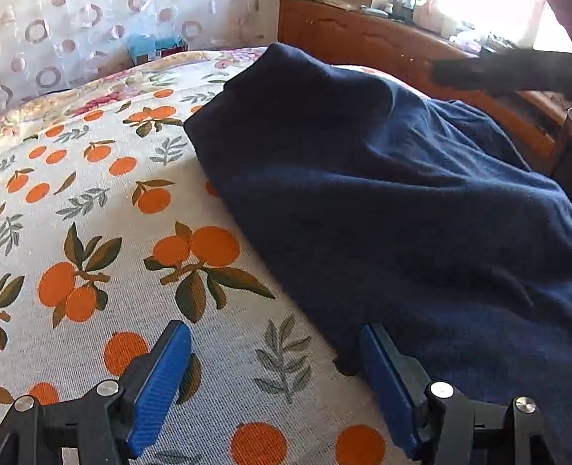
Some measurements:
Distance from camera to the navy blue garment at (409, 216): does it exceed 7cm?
yep

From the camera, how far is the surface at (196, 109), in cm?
24.4cm

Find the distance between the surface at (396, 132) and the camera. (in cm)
16.4cm

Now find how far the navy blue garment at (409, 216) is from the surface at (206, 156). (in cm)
12.1cm

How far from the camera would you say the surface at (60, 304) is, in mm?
115mm

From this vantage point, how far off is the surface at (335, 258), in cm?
13.6cm

